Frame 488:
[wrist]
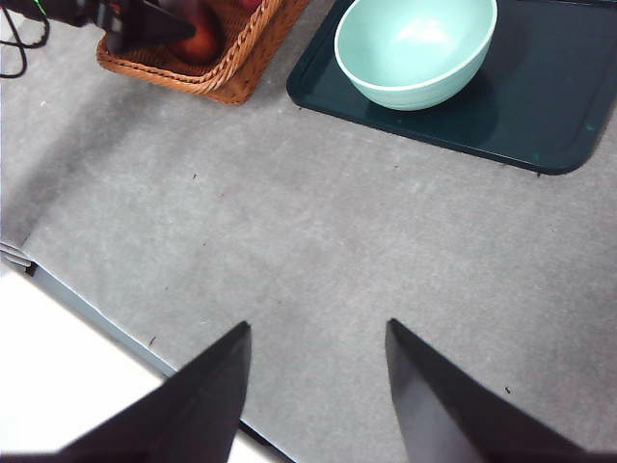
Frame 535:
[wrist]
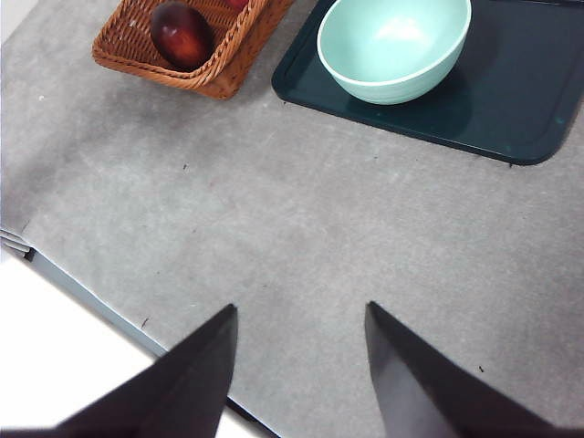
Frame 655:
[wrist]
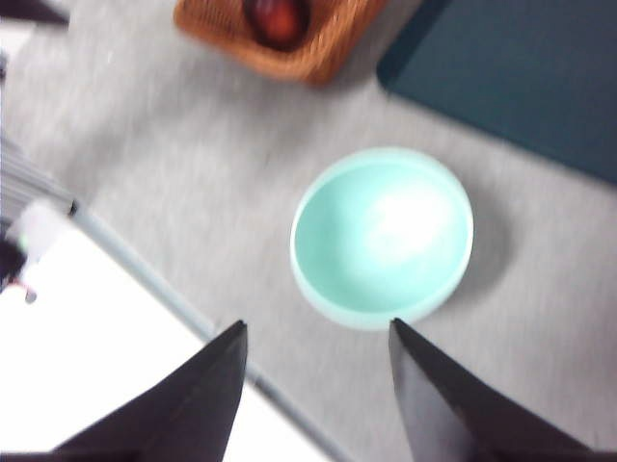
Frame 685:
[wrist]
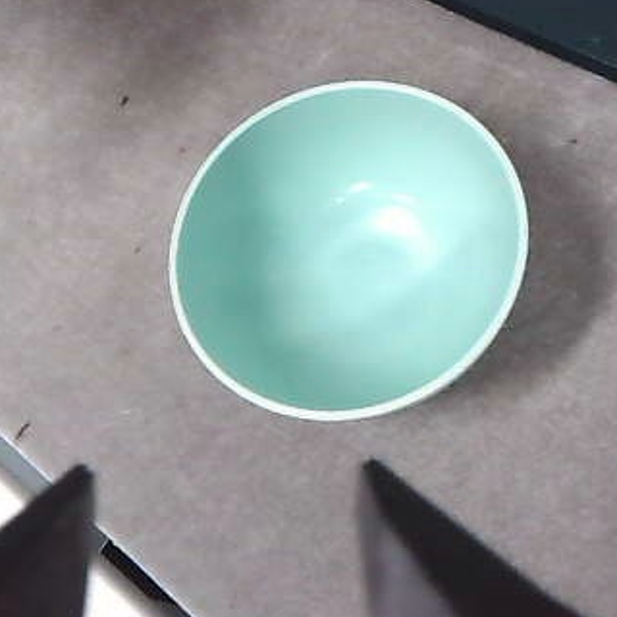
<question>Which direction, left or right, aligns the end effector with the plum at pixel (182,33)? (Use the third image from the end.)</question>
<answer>Left.</answer>
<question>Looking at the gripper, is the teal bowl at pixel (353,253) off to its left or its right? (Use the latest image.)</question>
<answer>Right.</answer>
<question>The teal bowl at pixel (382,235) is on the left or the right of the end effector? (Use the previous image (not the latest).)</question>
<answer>Right.</answer>
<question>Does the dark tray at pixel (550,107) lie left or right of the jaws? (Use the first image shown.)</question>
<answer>Right.</answer>
